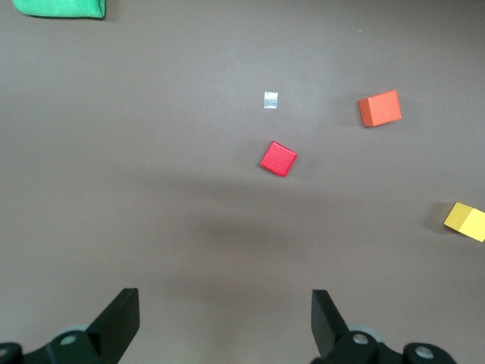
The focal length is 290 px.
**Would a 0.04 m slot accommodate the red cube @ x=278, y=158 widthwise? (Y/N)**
N

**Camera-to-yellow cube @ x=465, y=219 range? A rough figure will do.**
In camera coordinates, the yellow cube @ x=465, y=219 has a depth of 0.52 m.

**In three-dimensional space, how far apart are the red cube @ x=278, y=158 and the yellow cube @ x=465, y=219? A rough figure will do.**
Between the red cube @ x=278, y=158 and the yellow cube @ x=465, y=219, the distance is 0.35 m.

